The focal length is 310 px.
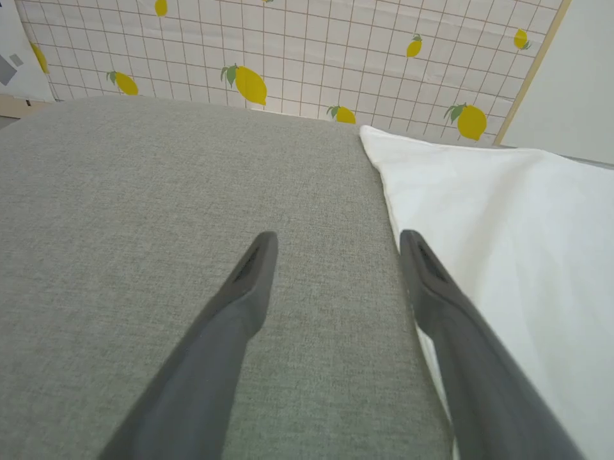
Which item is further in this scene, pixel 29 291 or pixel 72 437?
pixel 29 291

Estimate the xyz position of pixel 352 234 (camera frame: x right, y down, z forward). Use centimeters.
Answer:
(3.0, 0.3, 20.5)

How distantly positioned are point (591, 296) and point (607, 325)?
0.02 m

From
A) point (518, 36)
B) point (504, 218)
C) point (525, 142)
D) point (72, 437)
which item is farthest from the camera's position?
point (525, 142)

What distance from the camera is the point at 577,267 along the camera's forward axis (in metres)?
0.19

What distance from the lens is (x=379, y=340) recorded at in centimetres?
15.3

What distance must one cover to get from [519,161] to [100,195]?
0.35 m

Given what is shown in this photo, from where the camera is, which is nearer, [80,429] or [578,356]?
[80,429]

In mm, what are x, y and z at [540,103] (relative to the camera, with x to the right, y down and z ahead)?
(719, -393, 904)

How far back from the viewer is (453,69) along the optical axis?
28.69 inches

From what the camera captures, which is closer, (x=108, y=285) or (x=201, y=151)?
(x=108, y=285)

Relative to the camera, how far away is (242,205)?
21.8 cm

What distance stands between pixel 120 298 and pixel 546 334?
218mm

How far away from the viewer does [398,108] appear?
0.81 meters

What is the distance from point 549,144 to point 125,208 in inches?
48.98

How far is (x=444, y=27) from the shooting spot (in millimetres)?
672

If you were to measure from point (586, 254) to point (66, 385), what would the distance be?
0.30 m

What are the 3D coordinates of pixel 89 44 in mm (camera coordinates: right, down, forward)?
(-561, -479, 807)

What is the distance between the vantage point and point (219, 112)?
0.34 metres

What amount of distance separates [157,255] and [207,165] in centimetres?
9.8

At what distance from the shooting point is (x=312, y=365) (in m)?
0.14

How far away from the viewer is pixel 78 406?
12.6 cm

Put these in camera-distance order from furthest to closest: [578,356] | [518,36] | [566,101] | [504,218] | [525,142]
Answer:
[525,142], [566,101], [518,36], [504,218], [578,356]
